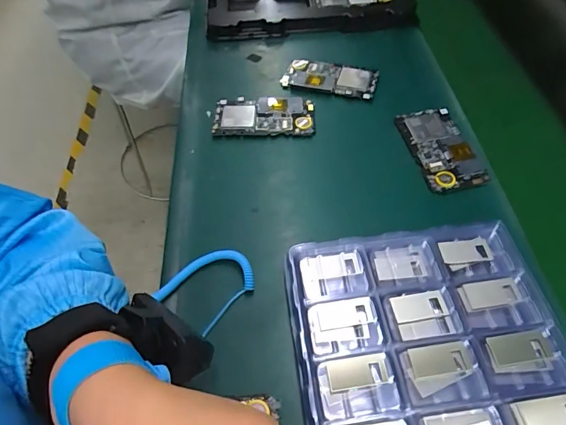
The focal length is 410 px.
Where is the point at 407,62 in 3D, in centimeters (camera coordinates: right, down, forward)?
(17.5, -21.1, 58.0)

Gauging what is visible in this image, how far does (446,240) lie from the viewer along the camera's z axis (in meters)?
0.38

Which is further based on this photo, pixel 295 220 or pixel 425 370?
pixel 295 220

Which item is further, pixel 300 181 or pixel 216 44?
pixel 216 44

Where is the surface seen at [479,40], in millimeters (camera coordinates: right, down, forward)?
(355, -310, 746)

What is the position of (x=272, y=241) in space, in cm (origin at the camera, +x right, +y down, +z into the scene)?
(-1.1, 3.0, 41.8)

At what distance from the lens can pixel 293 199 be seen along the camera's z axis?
456mm

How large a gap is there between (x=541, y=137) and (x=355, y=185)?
1.829 feet

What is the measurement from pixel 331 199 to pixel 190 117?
0.22m

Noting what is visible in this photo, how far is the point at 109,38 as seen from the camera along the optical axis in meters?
0.85

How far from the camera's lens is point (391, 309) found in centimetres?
34.5

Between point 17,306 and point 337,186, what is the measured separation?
1.052 ft

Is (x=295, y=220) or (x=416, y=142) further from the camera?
(x=416, y=142)

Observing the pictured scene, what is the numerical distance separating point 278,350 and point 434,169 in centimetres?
26.2

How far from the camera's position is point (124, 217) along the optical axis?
4.417 feet

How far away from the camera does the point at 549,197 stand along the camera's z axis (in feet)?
2.76

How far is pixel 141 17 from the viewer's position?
82.1 centimetres

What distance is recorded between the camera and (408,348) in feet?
1.05

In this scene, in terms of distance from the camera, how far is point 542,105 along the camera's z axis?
78.6cm

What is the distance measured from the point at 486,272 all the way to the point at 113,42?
838 millimetres

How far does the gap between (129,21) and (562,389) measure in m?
0.89

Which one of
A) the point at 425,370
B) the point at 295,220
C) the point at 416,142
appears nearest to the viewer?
the point at 425,370

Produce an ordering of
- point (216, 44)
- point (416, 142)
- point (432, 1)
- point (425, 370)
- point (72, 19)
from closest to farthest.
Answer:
point (425, 370) < point (416, 142) < point (216, 44) < point (432, 1) < point (72, 19)
